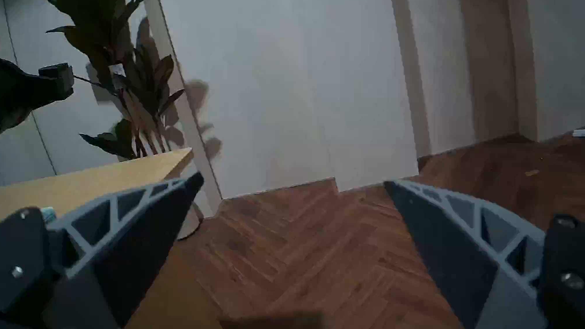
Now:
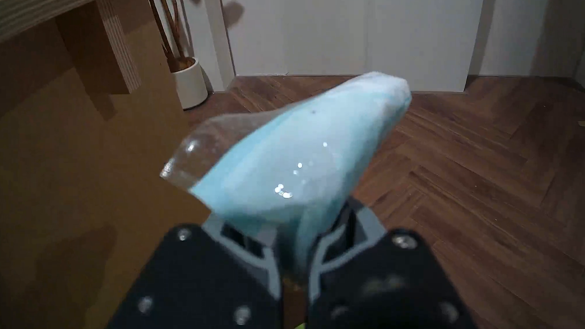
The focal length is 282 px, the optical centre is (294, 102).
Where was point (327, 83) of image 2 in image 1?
[300, 193]
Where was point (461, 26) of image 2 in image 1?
[397, 123]
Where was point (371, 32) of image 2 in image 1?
[327, 144]
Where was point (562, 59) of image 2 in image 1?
[500, 121]
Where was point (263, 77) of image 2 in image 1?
[246, 197]
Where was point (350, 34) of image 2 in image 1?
[313, 146]
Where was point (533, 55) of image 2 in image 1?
[472, 125]
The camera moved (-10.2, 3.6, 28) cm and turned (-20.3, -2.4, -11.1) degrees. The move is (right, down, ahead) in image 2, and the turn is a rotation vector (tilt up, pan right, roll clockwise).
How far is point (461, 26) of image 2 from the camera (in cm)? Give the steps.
Match in image 1: (397, 123)
Lens distortion: too large to triangulate
Depth by eye ≈ 122.6 cm
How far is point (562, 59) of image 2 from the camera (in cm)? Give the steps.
Match in image 1: (500, 121)
Lens distortion: too large to triangulate
Depth by eye ≈ 138.0 cm
